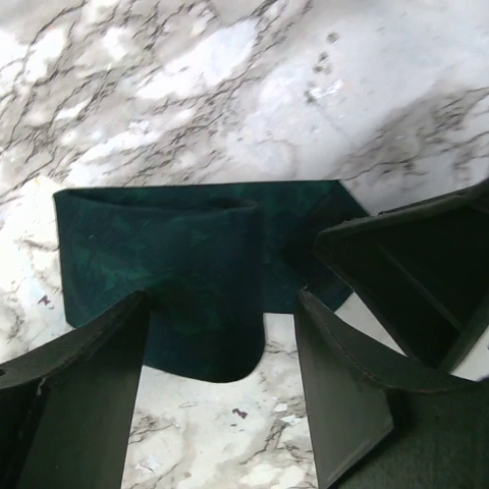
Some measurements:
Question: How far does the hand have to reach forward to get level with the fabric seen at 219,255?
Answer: 14 mm

